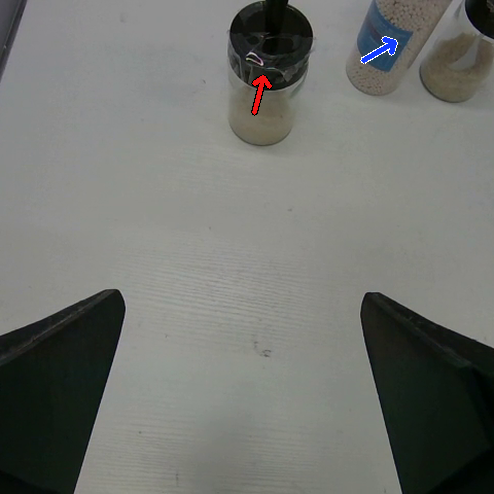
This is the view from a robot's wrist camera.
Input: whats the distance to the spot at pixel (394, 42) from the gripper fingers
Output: About 297 mm
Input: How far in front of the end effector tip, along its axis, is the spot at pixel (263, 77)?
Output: About 200 mm
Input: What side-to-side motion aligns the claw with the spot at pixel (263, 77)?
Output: 10 mm to the right
